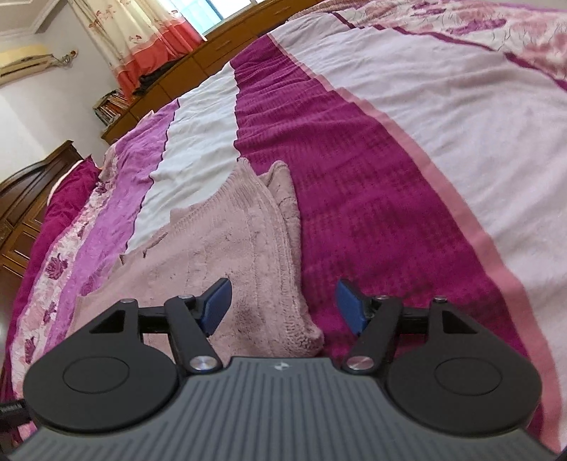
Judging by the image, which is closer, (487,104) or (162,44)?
(487,104)

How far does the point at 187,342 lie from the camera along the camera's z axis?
63 millimetres

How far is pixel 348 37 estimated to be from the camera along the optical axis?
51.4 cm

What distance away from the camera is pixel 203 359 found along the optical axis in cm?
5.6

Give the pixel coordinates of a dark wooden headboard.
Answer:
(32, 188)

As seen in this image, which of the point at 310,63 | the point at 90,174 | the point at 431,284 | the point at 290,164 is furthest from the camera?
the point at 90,174

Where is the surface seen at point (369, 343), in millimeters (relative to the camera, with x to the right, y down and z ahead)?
(23, 33, 63)

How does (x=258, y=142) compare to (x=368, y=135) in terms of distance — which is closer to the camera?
(x=368, y=135)

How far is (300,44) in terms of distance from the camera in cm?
67.8

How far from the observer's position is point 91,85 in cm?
200.2

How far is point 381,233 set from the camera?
0.17m

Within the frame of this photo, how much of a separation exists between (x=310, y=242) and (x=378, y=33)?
503mm

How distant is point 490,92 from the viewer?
178 mm

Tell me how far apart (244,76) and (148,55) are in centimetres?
188.9

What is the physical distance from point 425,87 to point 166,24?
253.9 centimetres

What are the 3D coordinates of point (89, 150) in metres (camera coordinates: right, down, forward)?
(-1.759, -0.649, 1.875)

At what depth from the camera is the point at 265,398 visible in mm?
44

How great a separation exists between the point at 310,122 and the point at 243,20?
7.007 ft

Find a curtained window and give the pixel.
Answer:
(142, 39)
